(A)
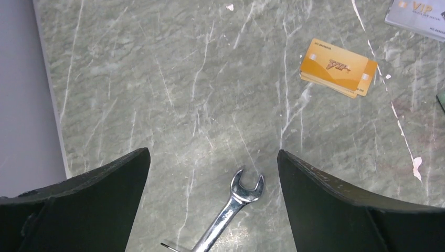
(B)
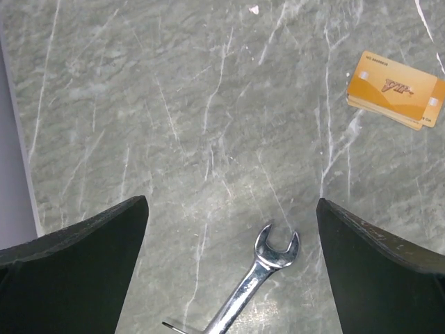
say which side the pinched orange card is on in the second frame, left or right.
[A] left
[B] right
[B] right
